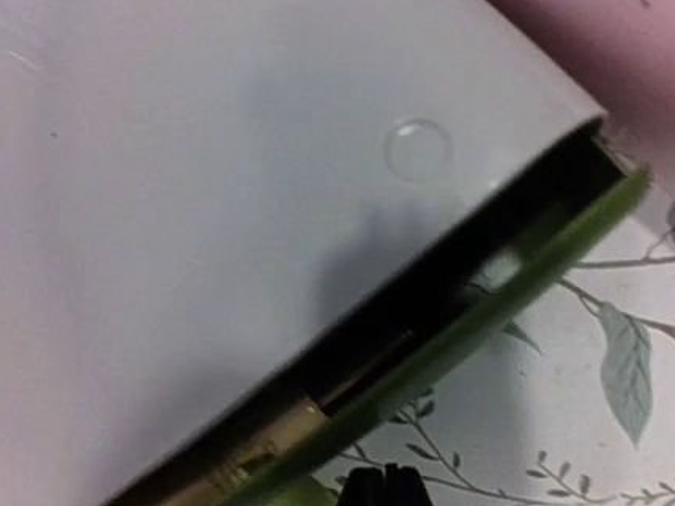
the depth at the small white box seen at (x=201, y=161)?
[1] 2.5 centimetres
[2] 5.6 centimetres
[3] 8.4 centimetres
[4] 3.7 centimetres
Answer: [3]
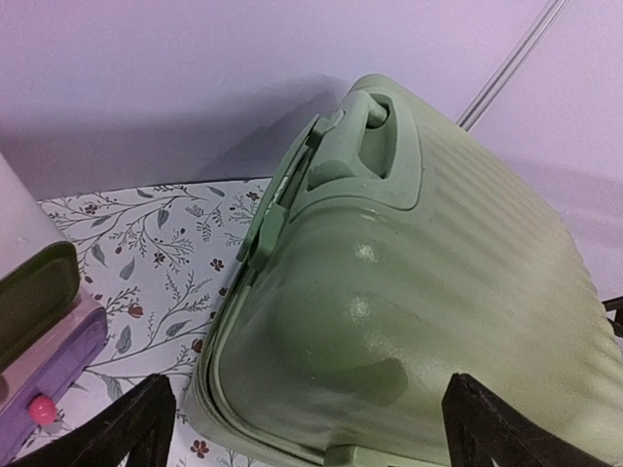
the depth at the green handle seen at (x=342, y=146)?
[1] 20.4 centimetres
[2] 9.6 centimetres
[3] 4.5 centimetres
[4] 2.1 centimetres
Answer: [1]
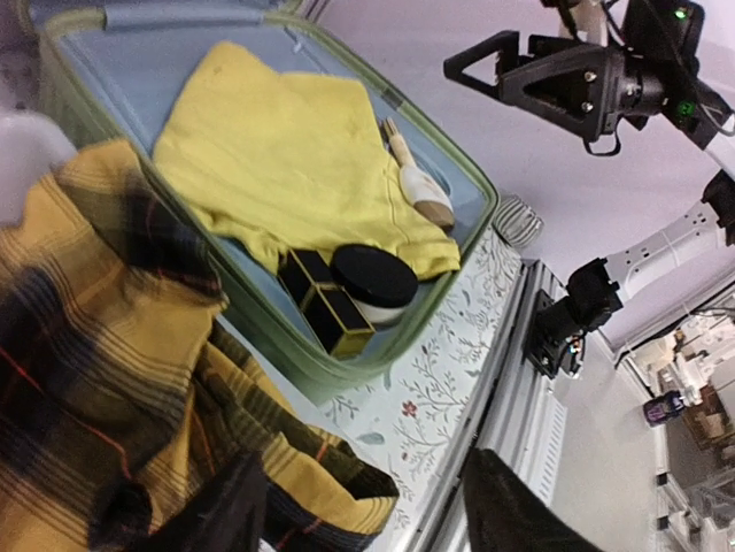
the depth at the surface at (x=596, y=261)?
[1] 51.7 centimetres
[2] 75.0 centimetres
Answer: [1]
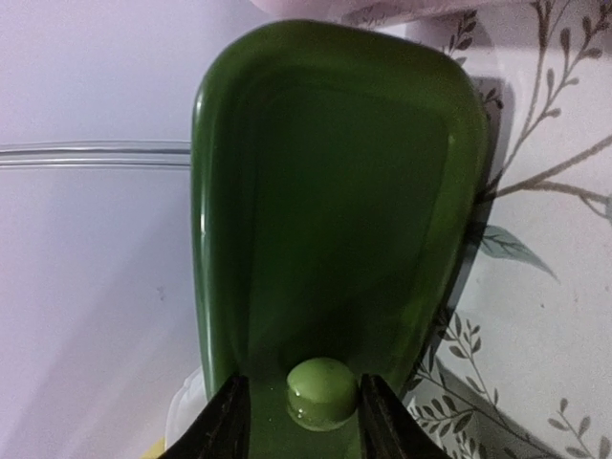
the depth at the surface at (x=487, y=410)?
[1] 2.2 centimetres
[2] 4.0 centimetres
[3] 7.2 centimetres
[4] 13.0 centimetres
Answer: [3]
